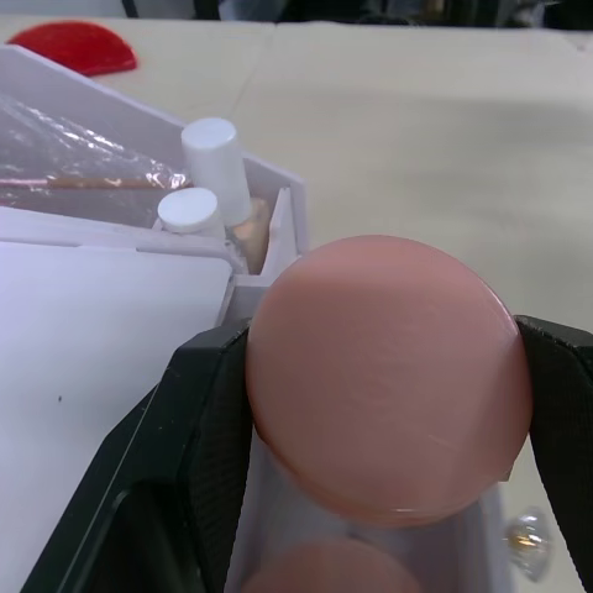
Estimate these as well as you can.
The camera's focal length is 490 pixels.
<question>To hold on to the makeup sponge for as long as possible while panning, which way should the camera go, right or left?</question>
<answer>right</answer>
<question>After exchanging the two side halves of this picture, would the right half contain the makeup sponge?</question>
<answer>no</answer>
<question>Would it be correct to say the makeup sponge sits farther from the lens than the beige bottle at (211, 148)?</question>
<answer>no</answer>
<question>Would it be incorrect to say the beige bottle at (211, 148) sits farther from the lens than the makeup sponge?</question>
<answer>no</answer>
